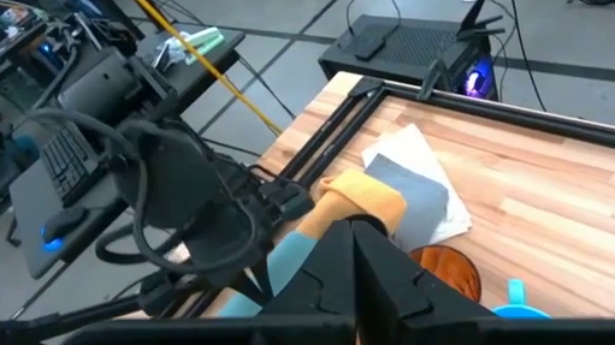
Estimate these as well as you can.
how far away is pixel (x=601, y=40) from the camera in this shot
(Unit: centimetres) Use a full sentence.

From where the picture was taken, pixel (x=601, y=40) is about 179.4 centimetres away.

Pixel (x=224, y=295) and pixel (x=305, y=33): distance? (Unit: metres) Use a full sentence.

Pixel (x=305, y=33) lies at a distance from pixel (x=224, y=295) of about 2.954 metres.

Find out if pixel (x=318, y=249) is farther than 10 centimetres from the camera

No

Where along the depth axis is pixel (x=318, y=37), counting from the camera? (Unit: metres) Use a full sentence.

From the viewpoint of this photo, pixel (x=318, y=37) is 3.132 metres away.

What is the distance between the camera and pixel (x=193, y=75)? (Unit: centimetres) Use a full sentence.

The camera is separated from pixel (x=193, y=75) by 102.6 centimetres.

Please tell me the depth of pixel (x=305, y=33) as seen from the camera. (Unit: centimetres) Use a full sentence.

From the lens, pixel (x=305, y=33) is about 329.3 centimetres away.

